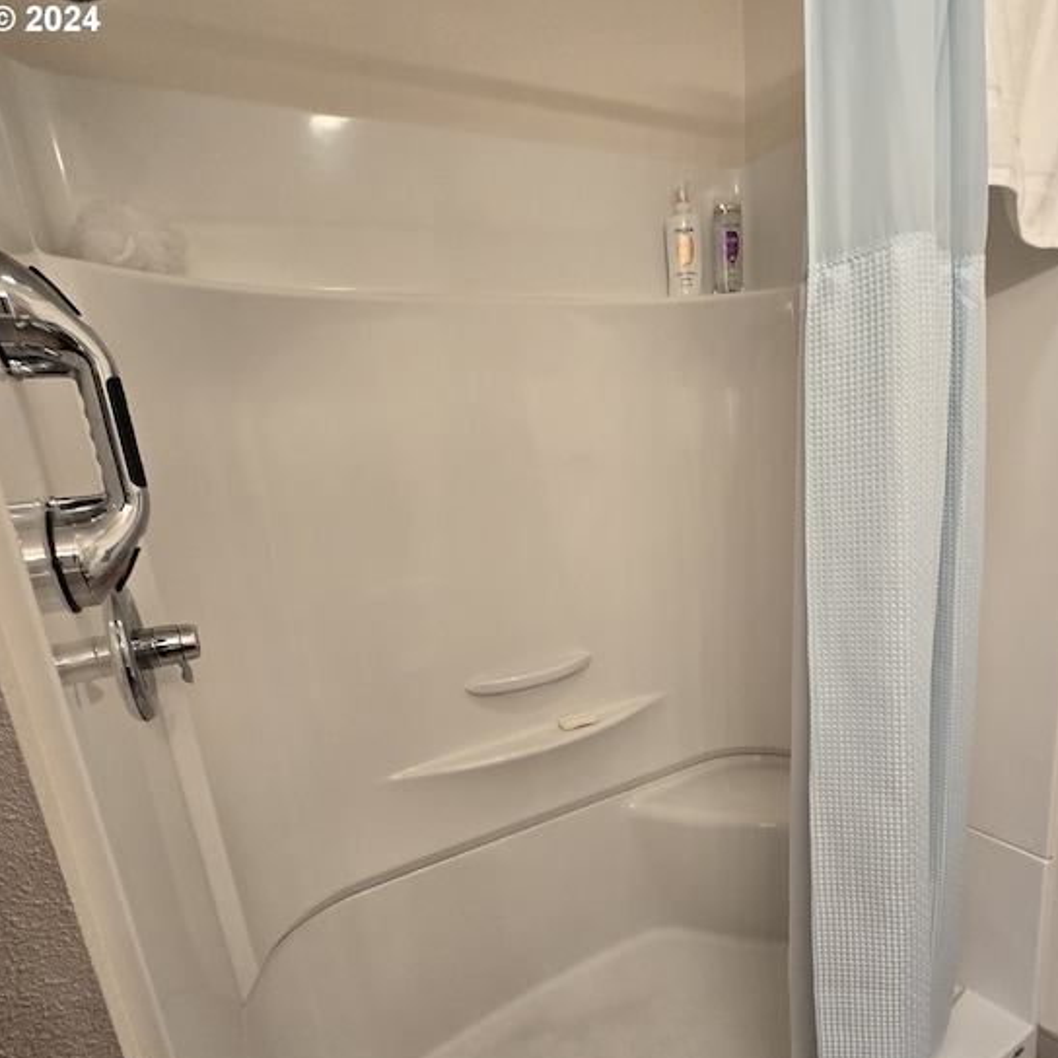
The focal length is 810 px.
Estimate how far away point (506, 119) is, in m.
1.240
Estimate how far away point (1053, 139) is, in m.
0.926
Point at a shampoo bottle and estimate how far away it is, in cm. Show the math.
Pixel: (683, 246)
Opposite edges: (683, 181), (683, 294)
Size in pixels = 294 - 181 = 113 px
Physical size ~ 19.4 cm
Distance = focal length * physical size / size in pixels = 810 * 19.4 / 113 = 139.1 cm
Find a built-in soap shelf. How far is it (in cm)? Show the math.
Pixel: (531, 740)
Opposite edges: (387, 778), (664, 697)
Size in pixels = sqrt((664 - 387)**2 + (778 - 697)**2) = 289 px
Physical size ~ 49.0 cm
Distance = focal length * physical size / size in pixels = 810 * 49.0 / 289 = 137.3 cm
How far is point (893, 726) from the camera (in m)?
0.839
